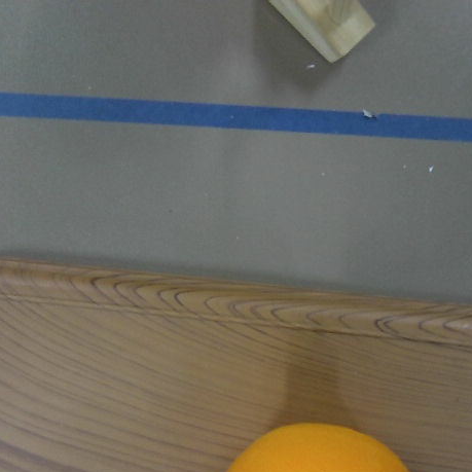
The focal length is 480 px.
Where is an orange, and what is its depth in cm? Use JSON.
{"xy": [301, 458], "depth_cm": 15.4}
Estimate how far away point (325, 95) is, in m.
0.205
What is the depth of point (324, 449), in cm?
15.7
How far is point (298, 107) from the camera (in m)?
0.205
